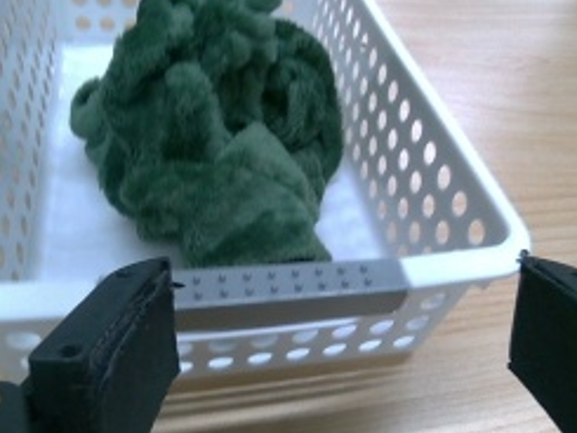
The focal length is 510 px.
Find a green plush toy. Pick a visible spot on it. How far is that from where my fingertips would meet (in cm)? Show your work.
Where the fingertips would meet: at (338, 290), depth ≈ 11.2 cm
Green plush toy: at (206, 116), depth ≈ 17.4 cm
Ahead = object depth − fingertip depth = 17.4 − 11.2 = 6.2 cm
Right of the fingertips ≈ -3.9 cm
Down from the fingertips ≈ -5.6 cm
Straight-line distance = √(ahead² + right² + down²) = √(6.2² + (-3.9)² + (-5.6)²) = 9.2 cm
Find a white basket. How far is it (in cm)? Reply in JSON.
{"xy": [12, 236], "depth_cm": 19.0}
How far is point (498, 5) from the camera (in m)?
0.46
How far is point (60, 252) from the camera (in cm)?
21.6
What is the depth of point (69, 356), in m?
0.07
